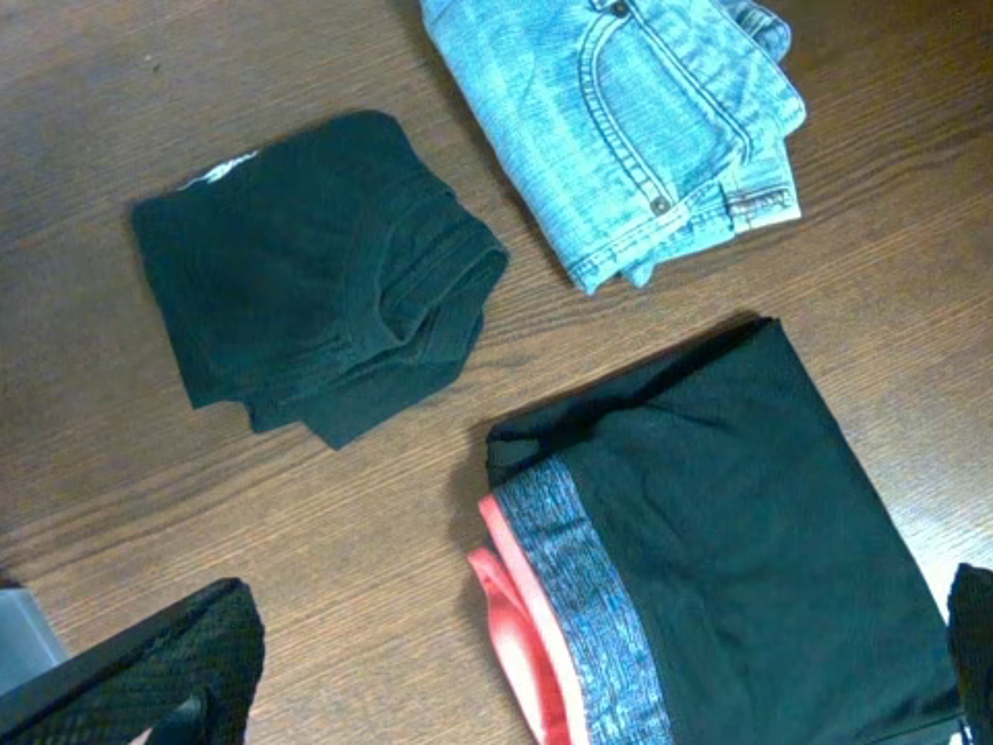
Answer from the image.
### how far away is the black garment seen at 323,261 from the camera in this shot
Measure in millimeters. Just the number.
336

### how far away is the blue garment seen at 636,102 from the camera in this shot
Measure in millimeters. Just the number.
350

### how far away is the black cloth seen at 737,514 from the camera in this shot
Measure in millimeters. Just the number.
335

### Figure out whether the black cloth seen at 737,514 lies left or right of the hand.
right

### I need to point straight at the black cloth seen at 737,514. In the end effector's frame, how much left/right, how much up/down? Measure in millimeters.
78 right, 133 down

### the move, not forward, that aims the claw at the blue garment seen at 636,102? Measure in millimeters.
29 right, 53 up

